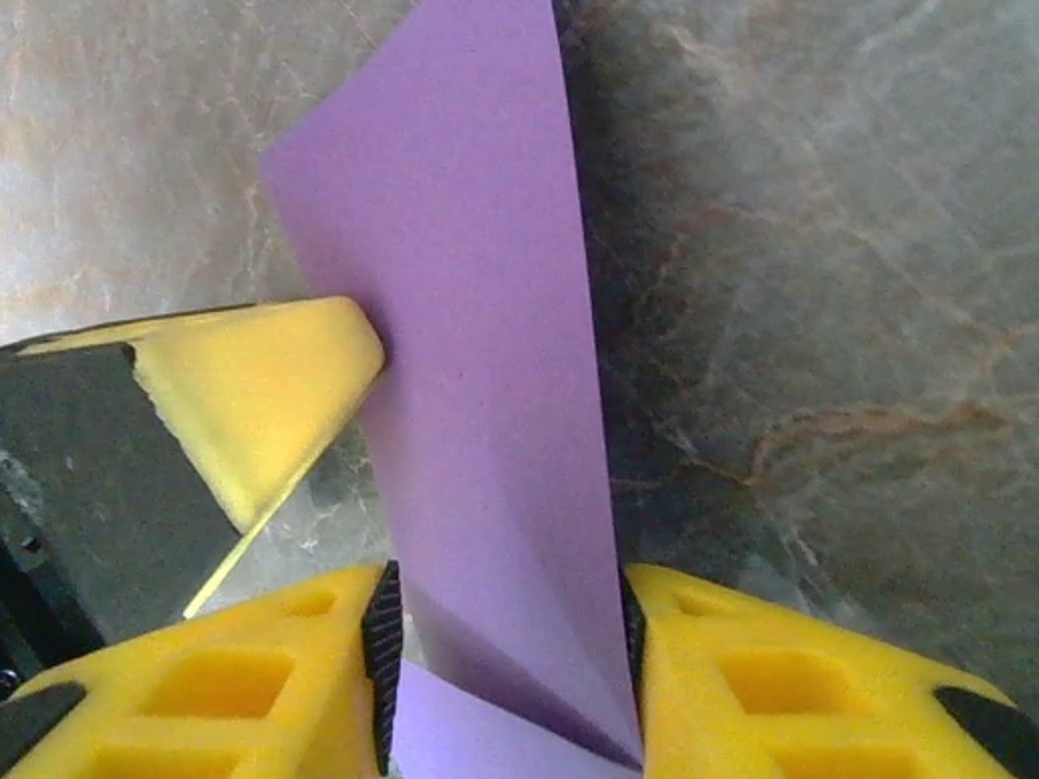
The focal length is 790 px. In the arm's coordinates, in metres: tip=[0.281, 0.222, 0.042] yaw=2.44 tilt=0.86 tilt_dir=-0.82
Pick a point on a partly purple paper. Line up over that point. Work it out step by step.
Partly purple paper: at (425, 196)
Spot straight below the gripper: (653, 510)
Gap right in the picture ≈ -0.042 m
Gap up in the picture ≈ 0.038 m
Picture right, in the arm's axes = (cos(yaw), sin(yaw)) = (cos(2.44), sin(2.44)) = (-0.764, 0.645)
Picture up, in the arm's axes = (-sin(yaw), cos(yaw)) = (-0.645, -0.764)
Move = gap right × picture right + gap up × picture up = -0.042 × (-0.764, 0.645) + 0.038 × (-0.645, -0.764) = (0.008, -0.056) m
New position = tip + move = (0.281, 0.222) + (0.008, -0.056) = (0.289, 0.166) m
Distance to move = √(0.008² + (-0.056)²) = 0.057 m
Lined up before moving (within 0.02 m)? 0.057 ≥ 0.02, so no
